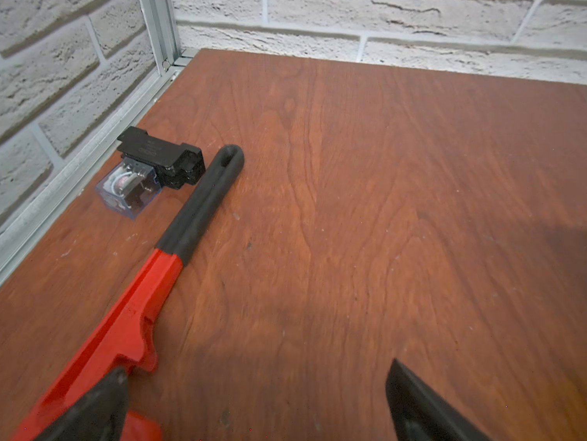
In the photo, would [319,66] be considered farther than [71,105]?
Yes

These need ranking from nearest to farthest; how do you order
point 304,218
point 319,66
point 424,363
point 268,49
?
point 424,363 < point 304,218 < point 319,66 < point 268,49

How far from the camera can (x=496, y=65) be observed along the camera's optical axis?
39.7 cm

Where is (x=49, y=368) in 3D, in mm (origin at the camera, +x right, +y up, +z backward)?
(-133, -75, -124)

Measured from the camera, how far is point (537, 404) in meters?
0.145

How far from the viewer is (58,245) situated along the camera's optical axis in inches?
6.65

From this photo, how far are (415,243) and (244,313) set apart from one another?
0.129 meters

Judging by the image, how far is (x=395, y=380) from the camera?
92mm

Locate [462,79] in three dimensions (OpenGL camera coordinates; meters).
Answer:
(0.210, 0.165, -0.366)

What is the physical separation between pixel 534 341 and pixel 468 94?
0.916 feet

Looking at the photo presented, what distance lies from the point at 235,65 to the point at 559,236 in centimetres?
37.4

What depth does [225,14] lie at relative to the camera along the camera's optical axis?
377 mm

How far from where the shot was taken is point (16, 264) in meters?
0.182

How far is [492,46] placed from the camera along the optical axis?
0.382 m

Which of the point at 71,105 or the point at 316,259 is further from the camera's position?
the point at 71,105

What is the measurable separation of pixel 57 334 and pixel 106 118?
0.857ft

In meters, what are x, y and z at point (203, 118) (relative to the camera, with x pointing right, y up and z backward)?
(-0.100, 0.104, -0.279)

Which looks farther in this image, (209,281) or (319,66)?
(319,66)

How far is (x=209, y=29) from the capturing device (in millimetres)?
390

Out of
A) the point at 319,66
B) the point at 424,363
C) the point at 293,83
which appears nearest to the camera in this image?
the point at 424,363

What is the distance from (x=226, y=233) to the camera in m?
0.187

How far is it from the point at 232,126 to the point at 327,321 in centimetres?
20.5

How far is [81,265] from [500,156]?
0.364m
